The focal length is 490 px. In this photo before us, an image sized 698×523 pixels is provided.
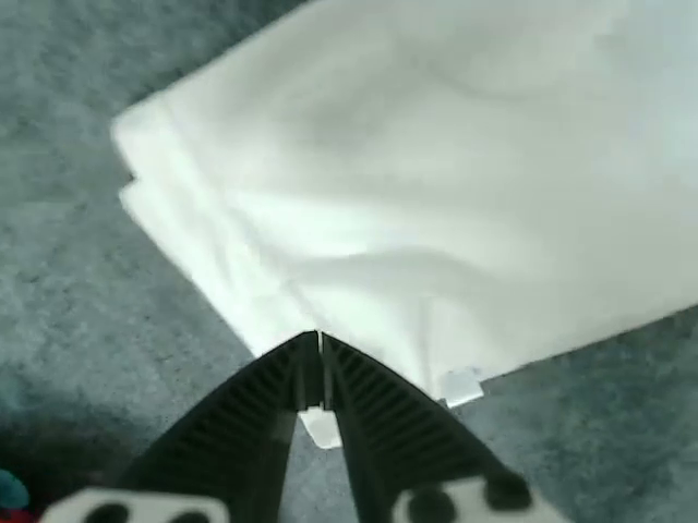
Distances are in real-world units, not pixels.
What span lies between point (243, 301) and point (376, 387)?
92 millimetres

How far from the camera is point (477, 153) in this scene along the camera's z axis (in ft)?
0.548

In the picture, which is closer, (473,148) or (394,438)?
(394,438)

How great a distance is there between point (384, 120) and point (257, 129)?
0.042 metres

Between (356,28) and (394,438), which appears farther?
(356,28)

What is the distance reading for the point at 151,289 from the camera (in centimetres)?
18.3

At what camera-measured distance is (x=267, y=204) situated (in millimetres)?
172

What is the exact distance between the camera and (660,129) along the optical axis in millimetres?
165

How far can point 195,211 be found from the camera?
0.567 ft

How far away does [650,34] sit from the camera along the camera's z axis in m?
0.154

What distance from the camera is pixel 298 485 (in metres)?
0.222

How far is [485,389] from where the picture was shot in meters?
0.204

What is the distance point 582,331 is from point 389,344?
0.077 meters

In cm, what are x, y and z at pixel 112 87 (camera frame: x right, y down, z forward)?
(-7.5, -5.6, 15.8)

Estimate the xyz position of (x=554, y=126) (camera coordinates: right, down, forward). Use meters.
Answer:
(0.069, -0.045, 0.164)

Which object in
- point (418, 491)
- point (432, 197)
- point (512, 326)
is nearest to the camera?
point (418, 491)

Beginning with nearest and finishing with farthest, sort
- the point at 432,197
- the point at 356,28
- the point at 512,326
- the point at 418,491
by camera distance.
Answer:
the point at 418,491 → the point at 356,28 → the point at 432,197 → the point at 512,326

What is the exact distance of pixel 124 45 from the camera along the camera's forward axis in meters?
0.154

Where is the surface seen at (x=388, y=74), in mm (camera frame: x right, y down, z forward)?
(13, -60, 157)

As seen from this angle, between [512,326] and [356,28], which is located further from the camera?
[512,326]

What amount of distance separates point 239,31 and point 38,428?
0.588 ft

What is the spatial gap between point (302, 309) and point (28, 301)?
10.2 cm

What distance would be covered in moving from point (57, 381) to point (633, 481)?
253 millimetres
